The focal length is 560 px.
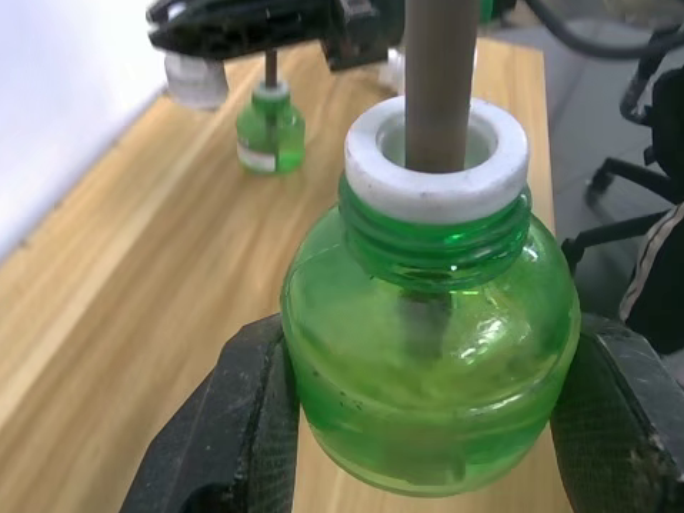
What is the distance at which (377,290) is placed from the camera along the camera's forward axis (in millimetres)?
70

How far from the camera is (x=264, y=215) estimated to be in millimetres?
333

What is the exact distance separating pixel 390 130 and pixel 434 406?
0.035 metres

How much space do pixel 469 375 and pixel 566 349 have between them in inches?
0.60

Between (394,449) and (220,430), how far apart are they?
24mm

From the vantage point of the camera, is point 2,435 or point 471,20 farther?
point 2,435

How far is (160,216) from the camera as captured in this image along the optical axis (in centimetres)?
32.4

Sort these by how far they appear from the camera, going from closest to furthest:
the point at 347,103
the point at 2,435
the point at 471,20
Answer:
1. the point at 471,20
2. the point at 2,435
3. the point at 347,103

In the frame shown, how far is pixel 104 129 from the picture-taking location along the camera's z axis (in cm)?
36.9

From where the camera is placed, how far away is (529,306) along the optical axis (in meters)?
0.070

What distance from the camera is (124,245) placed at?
30.5cm

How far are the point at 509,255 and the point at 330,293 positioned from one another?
2.3cm

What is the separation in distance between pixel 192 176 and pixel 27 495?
0.667ft

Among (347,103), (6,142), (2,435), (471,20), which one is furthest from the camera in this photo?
(347,103)

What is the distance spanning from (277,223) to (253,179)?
46mm

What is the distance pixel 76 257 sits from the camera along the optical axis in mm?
296

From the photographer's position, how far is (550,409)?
0.253 feet

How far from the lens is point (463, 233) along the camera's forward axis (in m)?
0.063

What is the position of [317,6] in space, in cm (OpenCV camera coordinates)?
(-1.0, -9.7, 22.1)

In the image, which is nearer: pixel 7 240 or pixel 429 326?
pixel 429 326

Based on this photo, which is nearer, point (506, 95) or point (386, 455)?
point (386, 455)

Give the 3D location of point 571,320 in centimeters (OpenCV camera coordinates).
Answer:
(3.1, 0.9, 7.4)

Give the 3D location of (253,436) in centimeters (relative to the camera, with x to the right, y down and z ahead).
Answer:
(-1.0, 2.0, 6.3)
